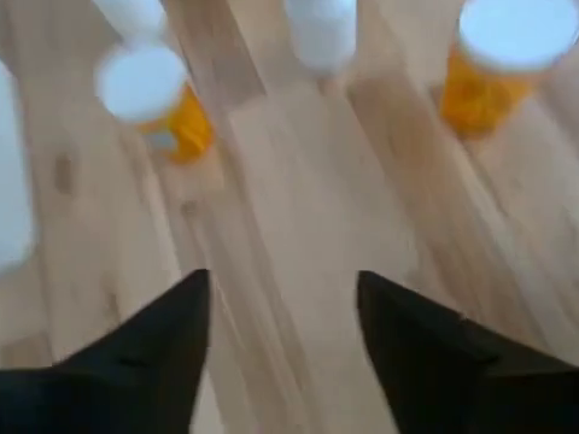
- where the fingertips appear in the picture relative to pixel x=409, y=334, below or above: above
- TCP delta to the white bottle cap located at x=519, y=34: 9.4cm right; 7.0cm up; 7.1cm forward
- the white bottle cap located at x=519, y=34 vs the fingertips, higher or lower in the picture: higher
